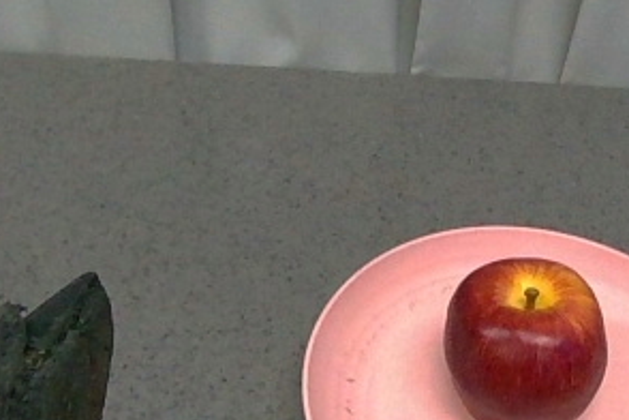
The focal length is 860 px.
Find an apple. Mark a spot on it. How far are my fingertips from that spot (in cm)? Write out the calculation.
Where the fingertips would meet: at (466, 301), depth: about 10.2 cm
Apple: at (525, 348), depth: about 37.7 cm
Ahead = object depth - fingertip depth = 37.7 - 10.2 = 27.5 cm
Right of the fingertips: about 5.4 cm
Down from the fingertips: about 7.1 cm
Distance = sqrt(ahead^2 + right^2 + down^2) = sqrt(27.5^2 + 5.4^2 + 7.1^2) = 28.9 cm
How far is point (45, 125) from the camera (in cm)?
63.2
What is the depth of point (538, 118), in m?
0.67
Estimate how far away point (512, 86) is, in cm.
71.4
